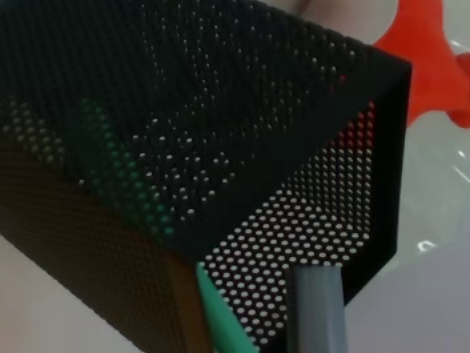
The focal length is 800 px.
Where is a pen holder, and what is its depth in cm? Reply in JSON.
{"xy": [147, 125], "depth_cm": 18.3}
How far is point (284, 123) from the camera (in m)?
0.17
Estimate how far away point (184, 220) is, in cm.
16.3
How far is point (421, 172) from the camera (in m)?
0.41
